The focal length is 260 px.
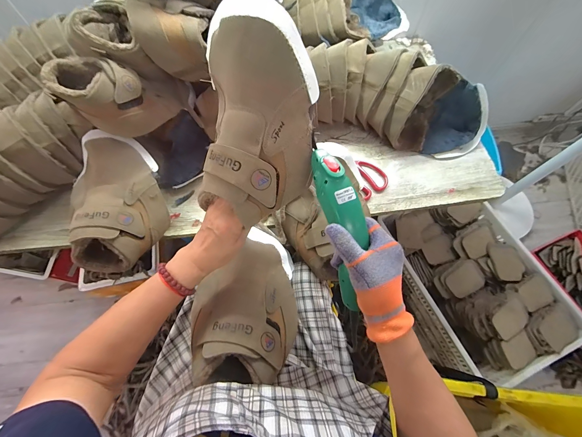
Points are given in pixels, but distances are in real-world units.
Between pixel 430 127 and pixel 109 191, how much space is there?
2.401 feet

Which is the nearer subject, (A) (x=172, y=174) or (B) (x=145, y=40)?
(B) (x=145, y=40)

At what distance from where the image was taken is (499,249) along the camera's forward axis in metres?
0.924

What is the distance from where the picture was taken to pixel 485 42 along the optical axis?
989 millimetres

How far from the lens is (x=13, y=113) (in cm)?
49.0

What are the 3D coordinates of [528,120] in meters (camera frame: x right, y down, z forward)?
(1.274, -0.527, 1.377)

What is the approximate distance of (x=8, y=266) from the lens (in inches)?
35.65

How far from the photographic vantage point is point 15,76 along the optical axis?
0.601 meters

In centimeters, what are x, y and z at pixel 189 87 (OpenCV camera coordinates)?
(-23.6, -30.5, 60.0)

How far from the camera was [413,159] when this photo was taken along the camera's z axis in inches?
25.45

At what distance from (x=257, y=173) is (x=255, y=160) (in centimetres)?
1.6

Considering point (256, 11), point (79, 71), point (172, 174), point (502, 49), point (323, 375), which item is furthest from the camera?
point (502, 49)

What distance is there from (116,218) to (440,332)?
3.189ft

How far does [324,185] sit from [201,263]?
196 mm

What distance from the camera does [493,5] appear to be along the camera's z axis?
91.3cm

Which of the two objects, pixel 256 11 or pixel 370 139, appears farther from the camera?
pixel 370 139

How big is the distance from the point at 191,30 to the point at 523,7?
1.131m

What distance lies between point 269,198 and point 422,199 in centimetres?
42.7

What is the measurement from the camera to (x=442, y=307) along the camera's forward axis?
93.2 cm

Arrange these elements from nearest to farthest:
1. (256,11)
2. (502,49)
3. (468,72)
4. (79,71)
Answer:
(256,11) → (79,71) → (502,49) → (468,72)

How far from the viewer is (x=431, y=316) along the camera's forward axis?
2.835 ft

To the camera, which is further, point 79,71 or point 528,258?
point 528,258

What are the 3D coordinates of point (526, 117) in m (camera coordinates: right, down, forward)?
(1.262, -0.543, 1.376)
